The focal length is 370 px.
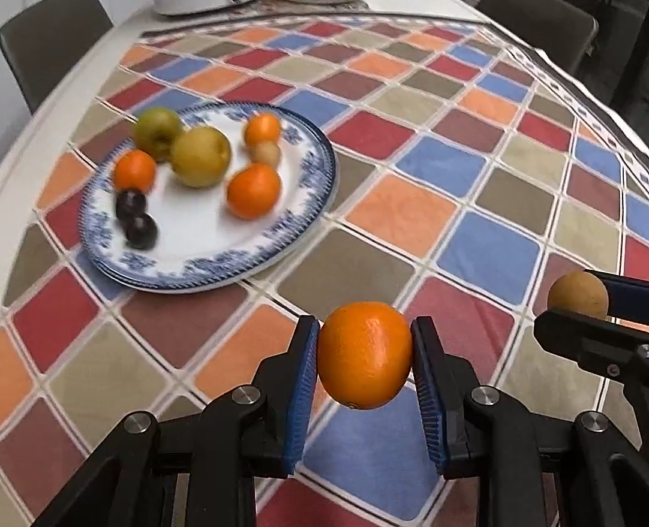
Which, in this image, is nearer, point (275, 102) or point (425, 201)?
point (425, 201)

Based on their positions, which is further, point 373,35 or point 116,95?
point 373,35

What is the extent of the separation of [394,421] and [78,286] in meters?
0.230

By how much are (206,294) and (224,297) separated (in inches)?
0.51

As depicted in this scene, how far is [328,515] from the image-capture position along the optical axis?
15.2 centimetres

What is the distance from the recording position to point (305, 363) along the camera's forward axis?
0.315 ft

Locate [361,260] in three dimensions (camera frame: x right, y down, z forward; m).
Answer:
(0.025, -0.002, 0.243)

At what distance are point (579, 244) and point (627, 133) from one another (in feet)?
0.993

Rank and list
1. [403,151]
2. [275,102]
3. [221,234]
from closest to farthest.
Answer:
[221,234] < [403,151] < [275,102]

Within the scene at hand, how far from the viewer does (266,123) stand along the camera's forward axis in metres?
0.290

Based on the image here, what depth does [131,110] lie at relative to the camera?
14.37 inches

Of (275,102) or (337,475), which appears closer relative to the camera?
(337,475)

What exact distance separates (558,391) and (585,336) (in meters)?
0.107

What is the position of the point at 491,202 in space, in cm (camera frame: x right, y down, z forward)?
(13.6, -4.8, 27.6)

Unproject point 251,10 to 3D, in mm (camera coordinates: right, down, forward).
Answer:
(-159, -491, 593)

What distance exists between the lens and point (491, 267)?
238 millimetres

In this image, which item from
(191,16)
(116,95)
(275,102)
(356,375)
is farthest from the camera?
(191,16)

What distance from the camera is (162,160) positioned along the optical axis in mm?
297

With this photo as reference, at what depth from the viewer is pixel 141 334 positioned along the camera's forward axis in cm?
20.8

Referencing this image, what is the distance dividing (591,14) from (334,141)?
5.796 ft

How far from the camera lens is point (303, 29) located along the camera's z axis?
1.679 feet

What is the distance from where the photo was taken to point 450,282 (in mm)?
232

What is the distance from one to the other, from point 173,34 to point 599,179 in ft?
2.253
